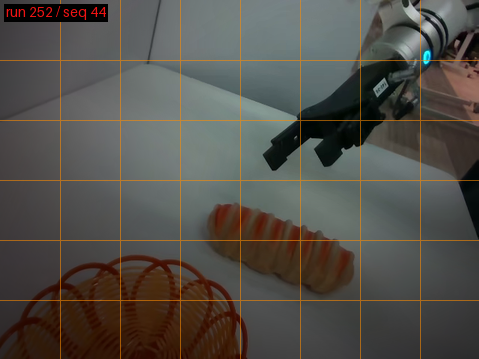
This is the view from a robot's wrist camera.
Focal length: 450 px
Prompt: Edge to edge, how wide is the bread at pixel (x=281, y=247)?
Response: About 5.3 cm.

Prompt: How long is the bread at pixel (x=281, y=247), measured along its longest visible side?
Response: About 13.7 cm.

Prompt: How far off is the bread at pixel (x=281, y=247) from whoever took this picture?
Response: About 40.1 cm.

